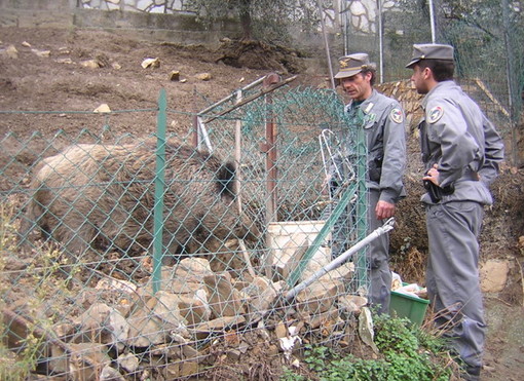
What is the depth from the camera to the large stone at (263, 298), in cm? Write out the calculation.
Opposite edges: (281, 280), (248, 318)
True size across the view: about 28.8 cm
Size in pixels = sqrt((281 - 248)^2 + (318 - 280)^2) = 50 px
Focal length: about 520 px
Distance = focal length * true size / size in pixels = 520 * 28.8 / 50 = 299.5 cm
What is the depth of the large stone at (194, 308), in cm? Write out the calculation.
Opposite edges: (198, 289), (206, 321)
True size across the view: about 17.6 cm
Size in pixels = sqrt((206 - 198)^2 + (321 - 289)^2) = 33 px
Distance = focal length * true size / size in pixels = 520 * 17.6 / 33 = 277.3 cm
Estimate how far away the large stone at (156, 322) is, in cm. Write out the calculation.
Opposite edges: (127, 319), (184, 319)
True size across the view: about 28.8 cm
Size in pixels = 184 - 127 = 57 px
Distance = focal length * true size / size in pixels = 520 * 28.8 / 57 = 262.7 cm
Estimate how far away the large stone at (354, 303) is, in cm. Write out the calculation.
Opposite edges: (338, 298), (366, 306)
True size across the view: about 18.1 cm
Size in pixels = sqrt((366 - 338)^2 + (306 - 298)^2) = 29 px
Distance = focal length * true size / size in pixels = 520 * 18.1 / 29 = 324.6 cm
